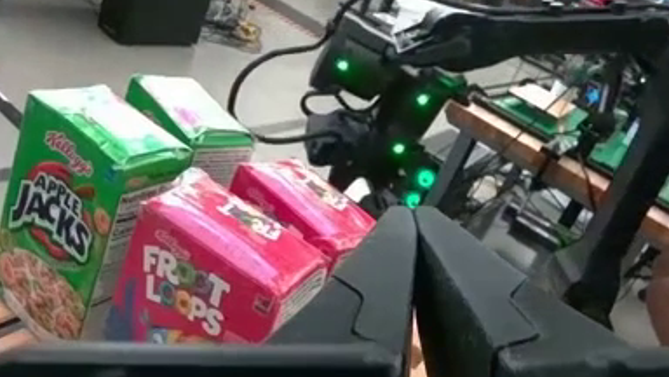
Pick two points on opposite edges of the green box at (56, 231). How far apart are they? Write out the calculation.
Physical size ≈ 12.5 cm
Edges: (15, 311), (123, 102)
Size in the image = sqrt((123 - 15)^2 + (311 - 102)^2) = 235 px
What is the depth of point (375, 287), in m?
0.071
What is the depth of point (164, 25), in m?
3.471
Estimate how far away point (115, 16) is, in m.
3.331
